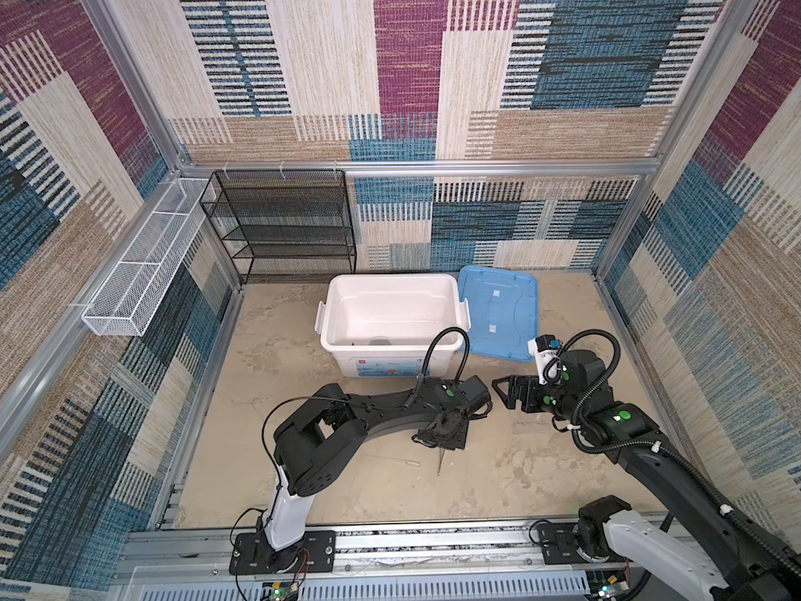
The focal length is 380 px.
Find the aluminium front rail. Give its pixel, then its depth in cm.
(501, 550), 75.6 cm
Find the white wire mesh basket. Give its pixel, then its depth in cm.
(127, 303), 71.5 cm
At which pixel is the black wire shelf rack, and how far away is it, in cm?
(271, 224), 112.2 cm
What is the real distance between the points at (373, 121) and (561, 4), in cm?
43.6
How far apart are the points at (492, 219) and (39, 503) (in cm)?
114.3
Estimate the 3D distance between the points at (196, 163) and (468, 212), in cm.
73.1
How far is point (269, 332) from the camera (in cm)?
109.7
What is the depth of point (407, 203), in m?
1.08
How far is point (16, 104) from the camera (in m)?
0.56
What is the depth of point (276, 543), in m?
0.61
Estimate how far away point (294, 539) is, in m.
0.63
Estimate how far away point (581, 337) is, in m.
0.70
